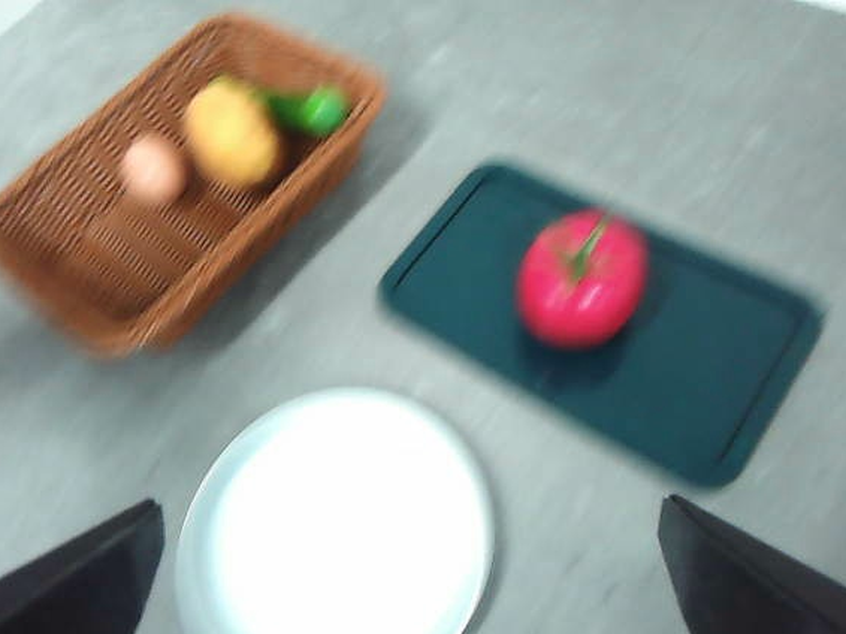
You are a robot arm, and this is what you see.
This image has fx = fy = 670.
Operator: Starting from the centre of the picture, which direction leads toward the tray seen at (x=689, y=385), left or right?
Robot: right
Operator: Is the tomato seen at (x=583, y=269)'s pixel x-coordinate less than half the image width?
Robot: no
